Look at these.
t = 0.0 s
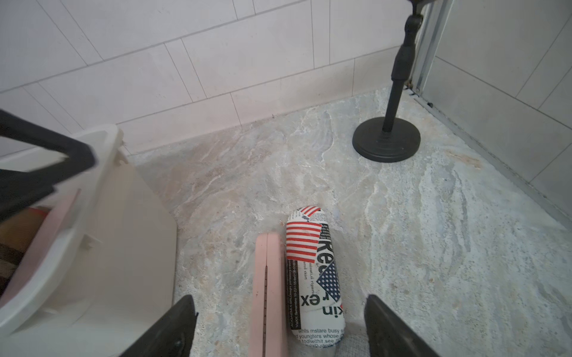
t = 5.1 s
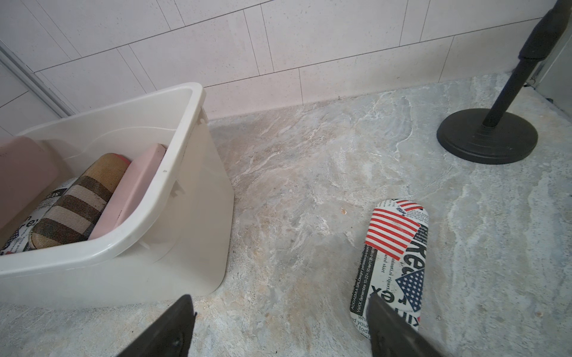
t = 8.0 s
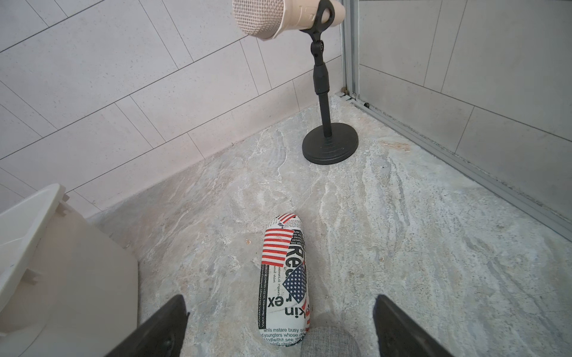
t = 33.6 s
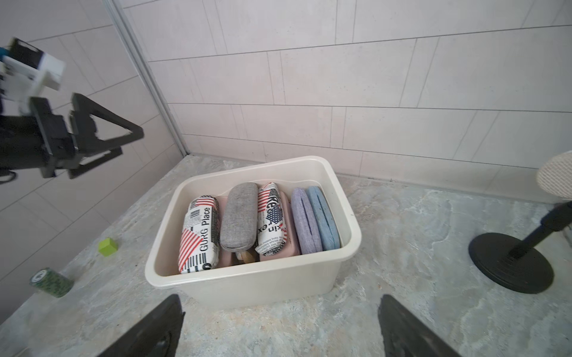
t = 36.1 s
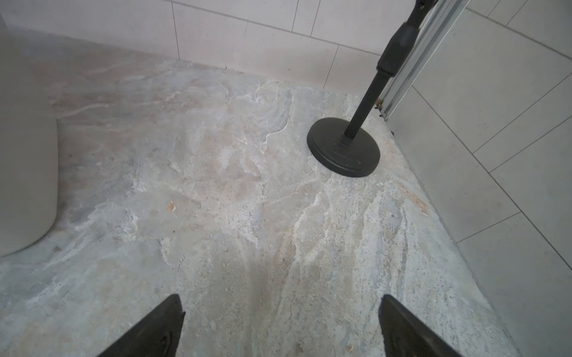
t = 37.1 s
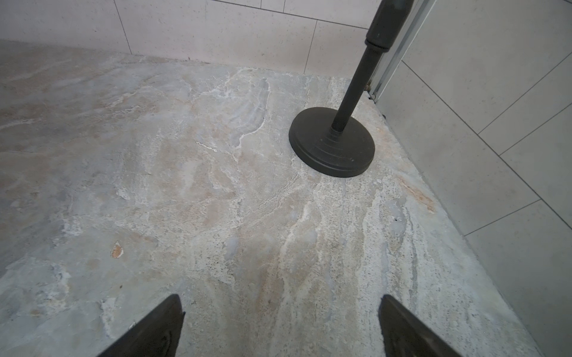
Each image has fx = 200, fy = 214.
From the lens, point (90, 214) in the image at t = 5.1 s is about 25.1 cm away.
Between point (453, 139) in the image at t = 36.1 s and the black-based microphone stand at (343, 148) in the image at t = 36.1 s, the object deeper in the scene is point (453, 139) in the image at t = 36.1 s.
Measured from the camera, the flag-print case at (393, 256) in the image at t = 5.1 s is 21.4 cm away.
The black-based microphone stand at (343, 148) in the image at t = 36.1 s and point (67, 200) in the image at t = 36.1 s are 31.5 cm apart.
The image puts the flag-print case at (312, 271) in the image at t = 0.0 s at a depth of 23.5 cm.
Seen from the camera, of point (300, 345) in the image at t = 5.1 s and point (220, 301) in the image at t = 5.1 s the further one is point (220, 301) in the image at t = 5.1 s.
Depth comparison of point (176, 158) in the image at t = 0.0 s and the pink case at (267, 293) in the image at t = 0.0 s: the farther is point (176, 158) in the image at t = 0.0 s.
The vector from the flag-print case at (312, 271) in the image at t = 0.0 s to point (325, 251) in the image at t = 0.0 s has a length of 2.8 cm.
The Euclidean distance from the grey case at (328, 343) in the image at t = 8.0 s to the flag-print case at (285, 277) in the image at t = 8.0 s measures 7.5 cm.
